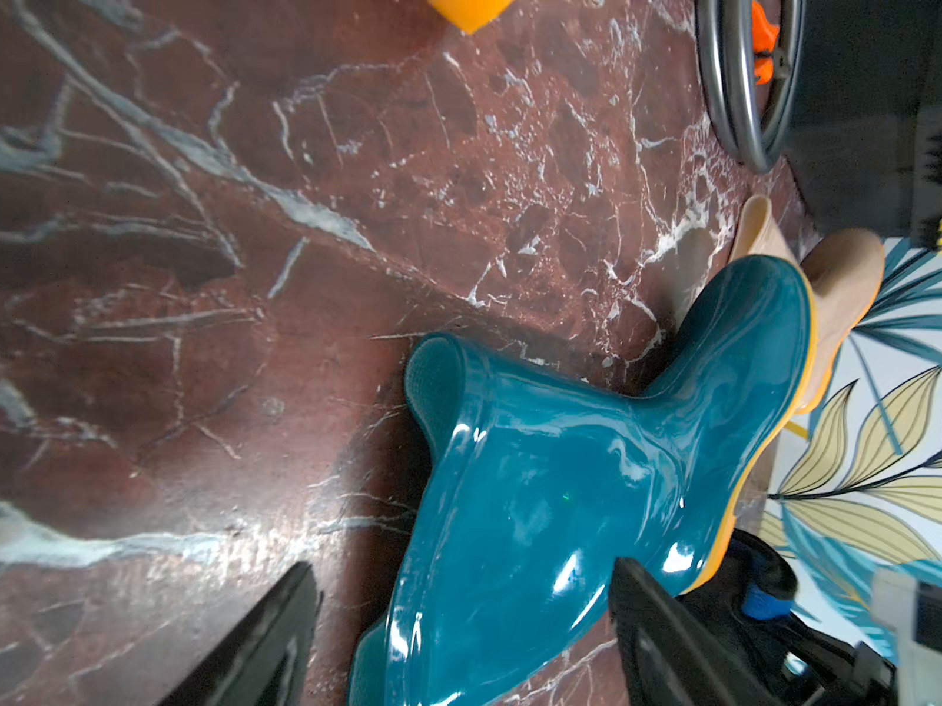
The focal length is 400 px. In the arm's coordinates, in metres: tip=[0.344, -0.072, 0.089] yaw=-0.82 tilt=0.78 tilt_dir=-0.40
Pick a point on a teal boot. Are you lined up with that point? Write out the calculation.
Teal boot: pixel (576, 476)
Spot straight below the gripper: (335, 470)
Offset right in the picture ≈ 0.094 m
Offset up in the picture ≈ -0.018 m
Picture right, in the arm's axes = (cos(yaw), sin(yaw)) = (cos(-0.82), sin(-0.82)) = (0.682, -0.731)
Picture up, in the arm's axes = (-sin(yaw), cos(yaw)) = (0.731, 0.682)
Move = offset right * picture right + offset up * picture up = 0.094 * (0.682, -0.731) + (-0.018) * (0.731, 0.682) = (0.051, -0.081) m
Goal = tip + move = (0.344, -0.072) + (0.051, -0.081) = (0.395, -0.153) m
Length of the move = sqrt(0.051^2 + (-0.081)^2) = 0.096 m
Lined up (within 0.02 m)? 0.096 >= 0.02, so no
